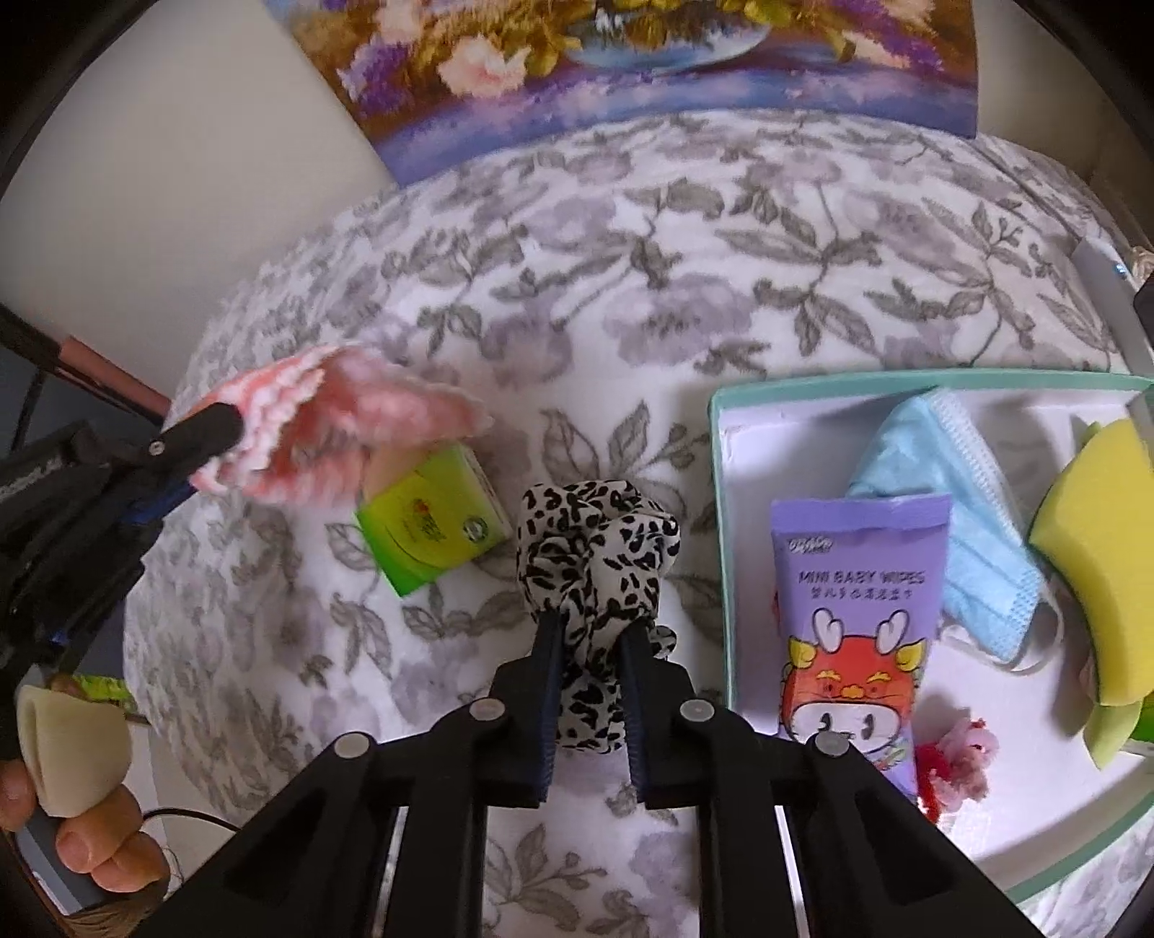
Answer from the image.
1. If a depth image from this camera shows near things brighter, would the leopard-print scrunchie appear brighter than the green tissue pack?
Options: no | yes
yes
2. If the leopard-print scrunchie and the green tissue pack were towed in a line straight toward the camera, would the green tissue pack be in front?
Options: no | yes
no
